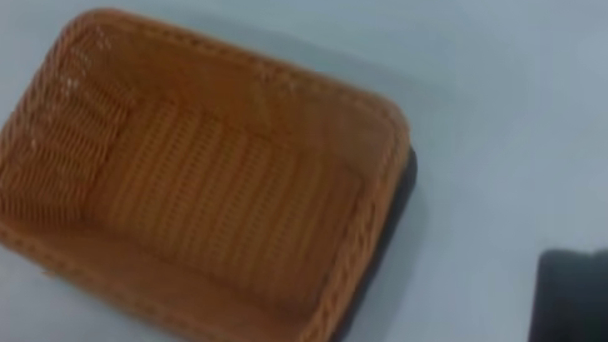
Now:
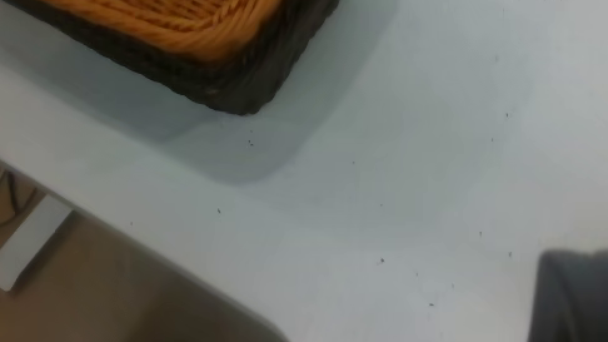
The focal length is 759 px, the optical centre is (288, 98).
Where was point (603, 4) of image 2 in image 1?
[601, 216]
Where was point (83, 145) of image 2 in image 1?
out of view
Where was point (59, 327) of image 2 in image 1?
out of view
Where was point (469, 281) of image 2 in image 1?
out of view
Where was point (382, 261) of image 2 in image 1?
out of view
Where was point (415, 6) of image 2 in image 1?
[445, 234]
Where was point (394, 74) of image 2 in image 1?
[436, 303]
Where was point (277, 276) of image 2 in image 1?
out of view
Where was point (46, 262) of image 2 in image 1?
out of view
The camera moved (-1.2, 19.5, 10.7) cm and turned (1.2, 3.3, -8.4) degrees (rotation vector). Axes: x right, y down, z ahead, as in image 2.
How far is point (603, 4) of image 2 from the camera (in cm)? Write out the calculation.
In image 1: (601, 216)
Lens distortion: small
Without the rotation = (601, 216) rotated by (-1.2, -3.3, 8.4) degrees = (531, 270)
Shift in y = 270 − 4 = 266 px
Pixels from centre = 270 − 98 = 172 px
Depth = (focal length × move down − pixels from centre × move ahead) / shift = (759 × 19.5 − 172 × 10.7) / 266 = (14800.5 − 1840.4) / 266 = 12960.1 / 266 = 48.7 cm
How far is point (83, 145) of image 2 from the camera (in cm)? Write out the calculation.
In image 1: out of view, so can't triangulate
Depth by eye ≈ 46.9 cm
